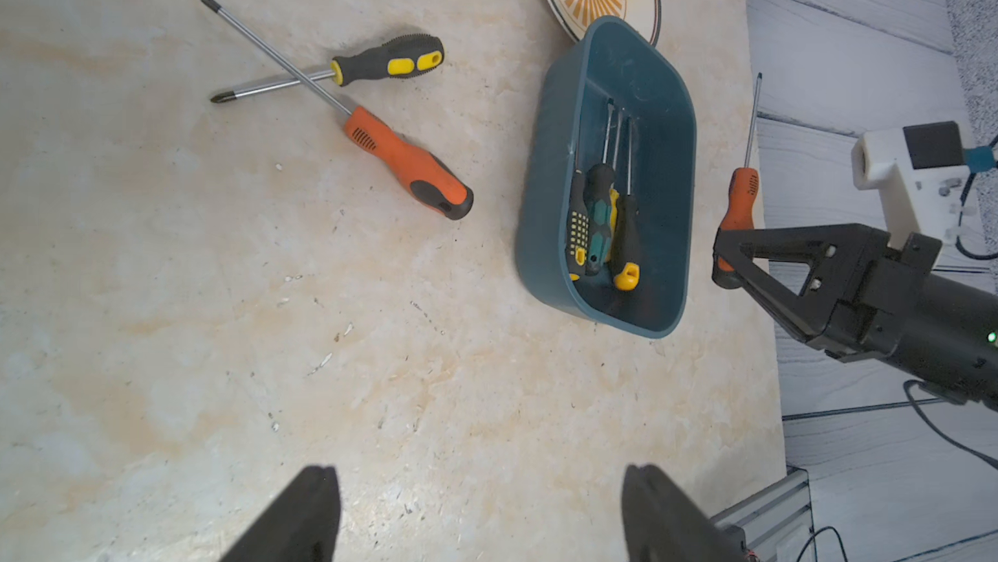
If the robot exchanged the positions of the orange-and-black screwdriver at column 421, row 171 and the thick orange screwdriver at column 744, row 182, would the orange-and-black screwdriver at column 421, row 171 appear on the left or right of the thick orange screwdriver at column 744, row 182? Right
To shift the view from the orange-and-black screwdriver at column 421, row 171 toward the thick orange screwdriver at column 744, row 182, should the camera pan right or left? Right
